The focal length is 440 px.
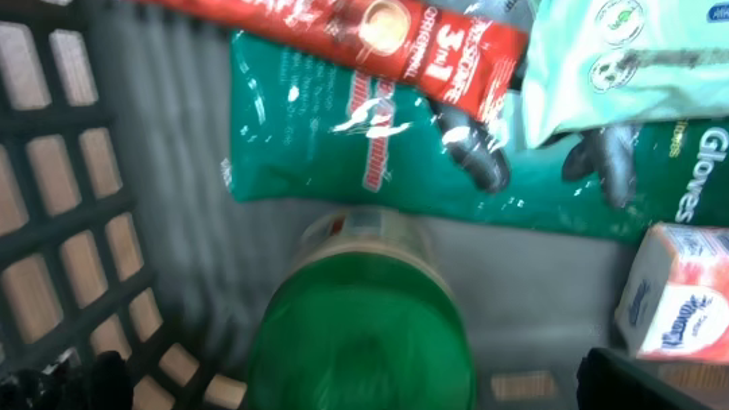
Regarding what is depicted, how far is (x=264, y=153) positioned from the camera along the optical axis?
174 millimetres

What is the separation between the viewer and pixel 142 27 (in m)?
0.17

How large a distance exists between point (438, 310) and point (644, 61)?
10.4cm

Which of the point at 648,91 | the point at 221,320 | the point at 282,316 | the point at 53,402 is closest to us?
the point at 53,402

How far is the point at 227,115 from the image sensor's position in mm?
184

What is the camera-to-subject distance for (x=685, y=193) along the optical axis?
0.570 feet

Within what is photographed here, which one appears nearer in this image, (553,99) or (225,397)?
(553,99)

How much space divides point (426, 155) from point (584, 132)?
0.06 metres

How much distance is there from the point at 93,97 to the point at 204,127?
0.136 ft

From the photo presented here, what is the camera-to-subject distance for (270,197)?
18.3cm

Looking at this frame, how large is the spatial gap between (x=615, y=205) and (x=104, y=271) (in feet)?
0.67

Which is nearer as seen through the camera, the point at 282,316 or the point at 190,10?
the point at 282,316

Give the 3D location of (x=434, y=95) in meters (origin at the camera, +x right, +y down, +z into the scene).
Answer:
(0.025, -0.039, 0.159)

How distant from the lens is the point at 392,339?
116 millimetres

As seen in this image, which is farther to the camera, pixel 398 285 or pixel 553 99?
pixel 553 99

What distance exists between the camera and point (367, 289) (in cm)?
11.6

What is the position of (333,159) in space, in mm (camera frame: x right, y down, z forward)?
(-12, -18, 172)

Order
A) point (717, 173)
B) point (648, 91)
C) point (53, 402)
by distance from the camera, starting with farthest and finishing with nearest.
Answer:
point (717, 173)
point (648, 91)
point (53, 402)

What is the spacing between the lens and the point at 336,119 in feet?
0.55

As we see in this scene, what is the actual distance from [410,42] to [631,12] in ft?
0.22

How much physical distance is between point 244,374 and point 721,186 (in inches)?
8.60

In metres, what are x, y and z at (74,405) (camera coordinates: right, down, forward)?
(-0.050, 0.035, 0.073)

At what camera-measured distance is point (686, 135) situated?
0.17 meters
